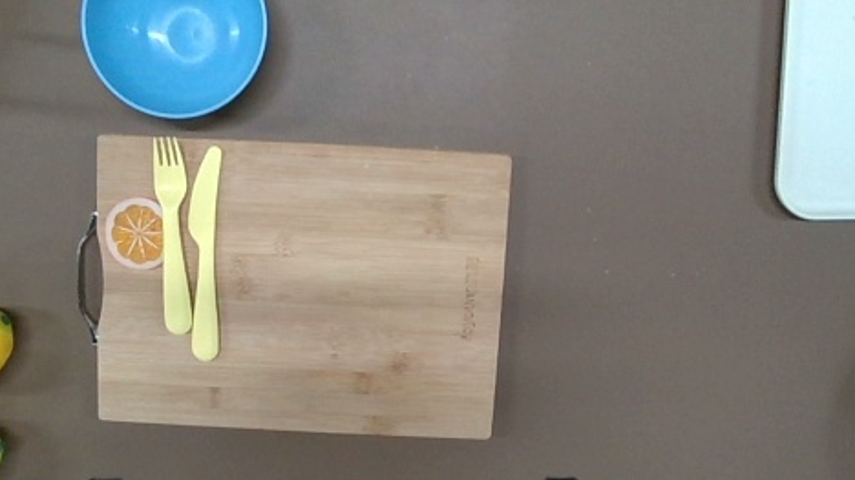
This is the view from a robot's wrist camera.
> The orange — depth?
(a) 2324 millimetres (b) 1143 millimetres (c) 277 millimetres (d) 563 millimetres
d
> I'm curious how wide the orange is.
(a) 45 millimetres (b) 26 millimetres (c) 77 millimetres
a
